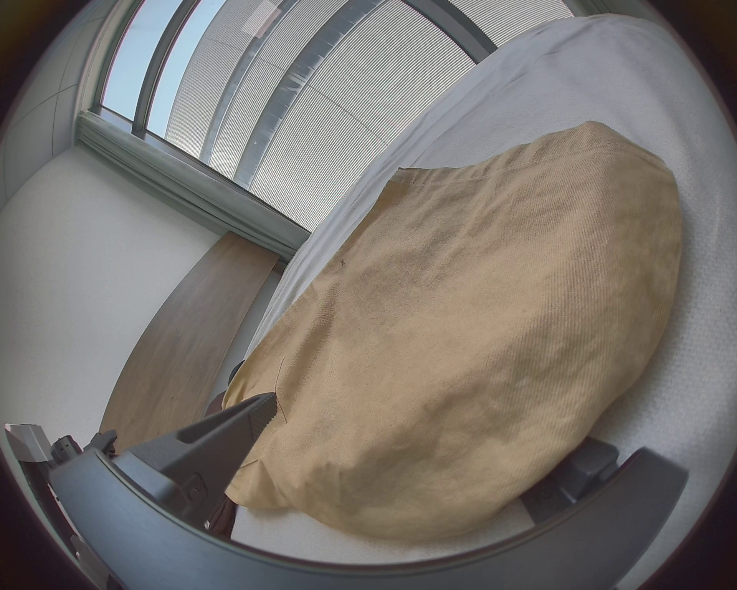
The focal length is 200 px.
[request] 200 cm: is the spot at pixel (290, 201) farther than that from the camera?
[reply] no
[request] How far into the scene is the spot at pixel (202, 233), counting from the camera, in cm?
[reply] approx. 103.3 cm
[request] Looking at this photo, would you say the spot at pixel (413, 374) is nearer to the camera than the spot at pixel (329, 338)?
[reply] yes
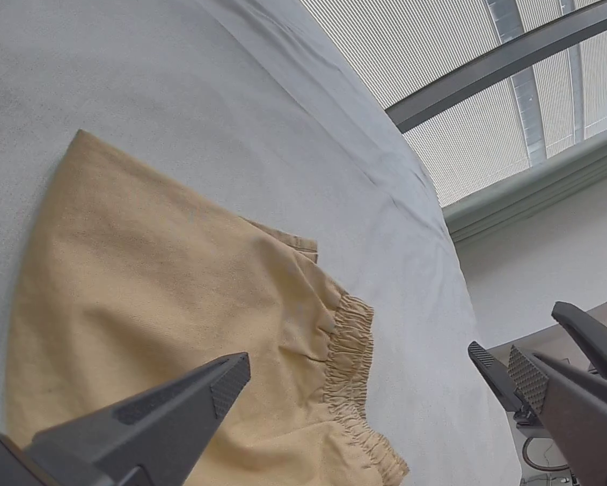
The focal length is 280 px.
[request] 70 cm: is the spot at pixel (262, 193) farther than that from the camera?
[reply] no
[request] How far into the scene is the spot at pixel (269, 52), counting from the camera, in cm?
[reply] approx. 40.1 cm
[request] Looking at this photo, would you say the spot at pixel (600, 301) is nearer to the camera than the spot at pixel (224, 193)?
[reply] no
